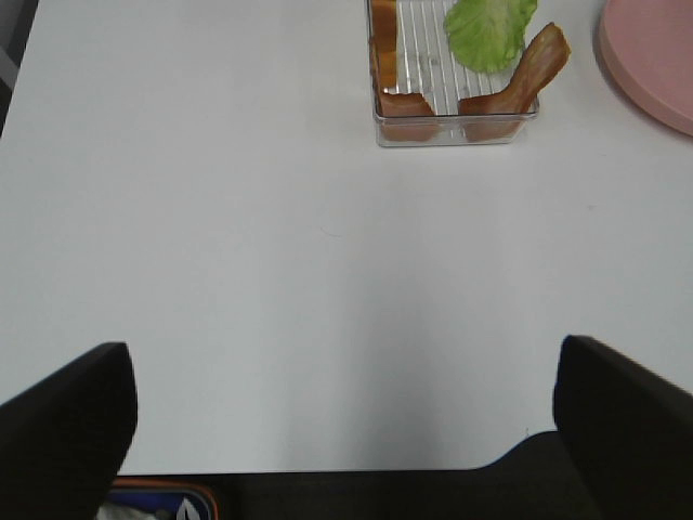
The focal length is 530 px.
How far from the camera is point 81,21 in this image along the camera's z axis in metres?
0.521

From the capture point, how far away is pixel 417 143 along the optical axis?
0.468 meters

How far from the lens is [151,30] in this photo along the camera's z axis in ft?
1.698

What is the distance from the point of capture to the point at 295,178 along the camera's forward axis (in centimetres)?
45.7

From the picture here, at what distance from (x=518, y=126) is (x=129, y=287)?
0.338 meters

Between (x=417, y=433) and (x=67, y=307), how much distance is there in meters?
0.276

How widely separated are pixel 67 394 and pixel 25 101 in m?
0.479

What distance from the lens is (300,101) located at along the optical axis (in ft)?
1.602

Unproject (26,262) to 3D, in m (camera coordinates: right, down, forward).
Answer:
(-0.249, 0.021, 0.422)

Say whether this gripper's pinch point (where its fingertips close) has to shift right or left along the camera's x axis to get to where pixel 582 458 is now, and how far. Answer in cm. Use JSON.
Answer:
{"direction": "right", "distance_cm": 4.9}

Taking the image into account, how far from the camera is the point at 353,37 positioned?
0.518 metres

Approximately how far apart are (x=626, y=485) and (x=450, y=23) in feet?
1.619

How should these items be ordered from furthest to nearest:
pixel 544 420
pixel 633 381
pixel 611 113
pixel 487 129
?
pixel 611 113
pixel 487 129
pixel 544 420
pixel 633 381

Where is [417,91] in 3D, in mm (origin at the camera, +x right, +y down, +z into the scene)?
(67, -134, 495)

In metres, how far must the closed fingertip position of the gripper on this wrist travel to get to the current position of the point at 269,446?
0.281

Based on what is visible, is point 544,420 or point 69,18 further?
point 69,18

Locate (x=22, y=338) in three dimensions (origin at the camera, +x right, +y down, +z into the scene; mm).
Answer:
(-238, 76, 399)

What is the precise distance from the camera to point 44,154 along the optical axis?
461 mm

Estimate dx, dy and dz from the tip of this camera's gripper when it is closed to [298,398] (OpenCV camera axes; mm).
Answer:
(-33, 85, 264)

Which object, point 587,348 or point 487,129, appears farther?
point 487,129

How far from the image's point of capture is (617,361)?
103mm

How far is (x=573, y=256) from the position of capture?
432 millimetres

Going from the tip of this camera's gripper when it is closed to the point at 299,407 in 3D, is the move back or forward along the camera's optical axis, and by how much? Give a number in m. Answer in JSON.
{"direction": "forward", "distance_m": 0.262}

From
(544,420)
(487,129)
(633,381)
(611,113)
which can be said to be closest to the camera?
(633,381)

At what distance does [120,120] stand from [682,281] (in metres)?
0.487

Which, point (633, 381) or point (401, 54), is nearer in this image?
point (633, 381)

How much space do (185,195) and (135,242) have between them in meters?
0.055
